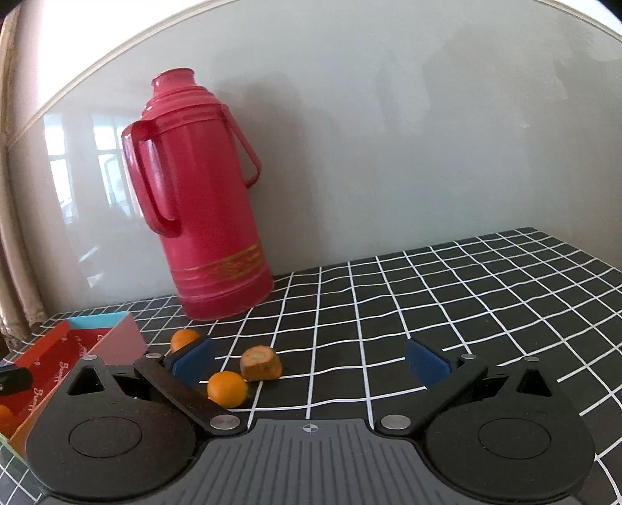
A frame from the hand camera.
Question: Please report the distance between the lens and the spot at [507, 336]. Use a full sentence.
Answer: In camera coordinates, the spot at [507, 336] has a depth of 21.3 centimetres.

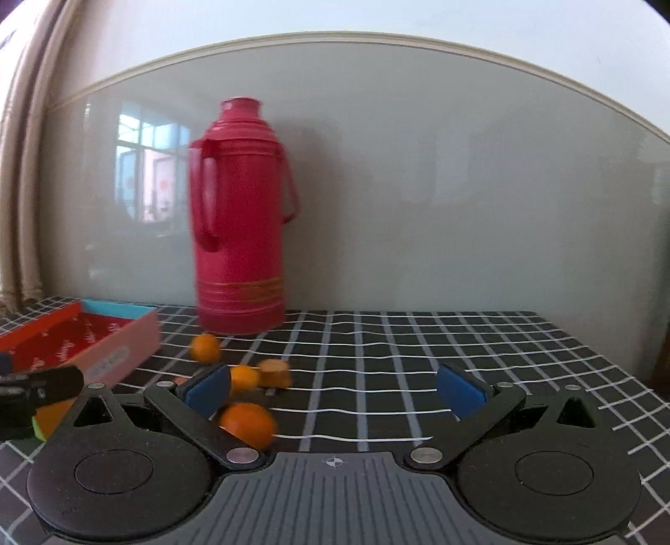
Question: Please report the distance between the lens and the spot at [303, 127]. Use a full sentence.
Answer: In camera coordinates, the spot at [303, 127] has a depth of 51.6 centimetres.

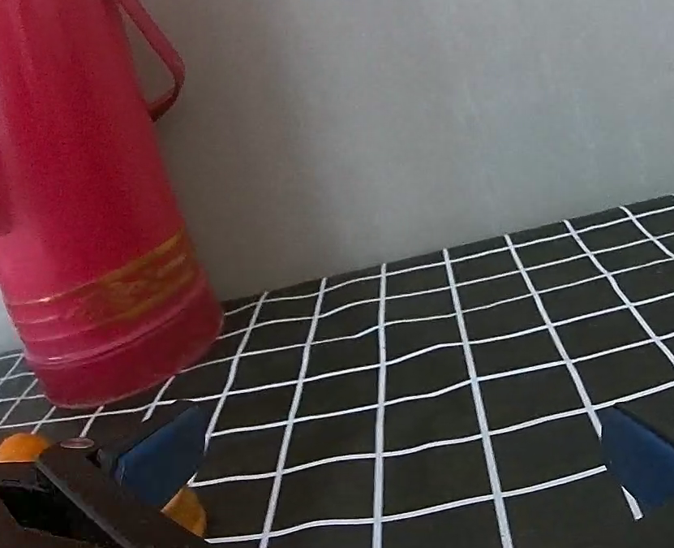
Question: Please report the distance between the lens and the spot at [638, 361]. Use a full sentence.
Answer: In camera coordinates, the spot at [638, 361] has a depth of 25.4 centimetres.

